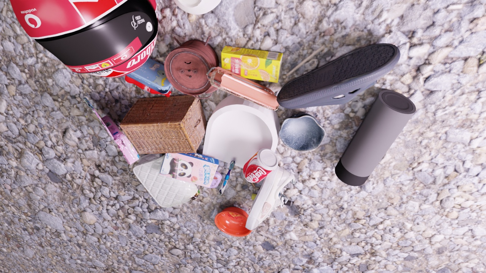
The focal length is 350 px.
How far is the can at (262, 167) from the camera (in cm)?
92.8
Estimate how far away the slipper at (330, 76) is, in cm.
73.9
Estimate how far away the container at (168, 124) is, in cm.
92.1
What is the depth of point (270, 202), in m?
0.974
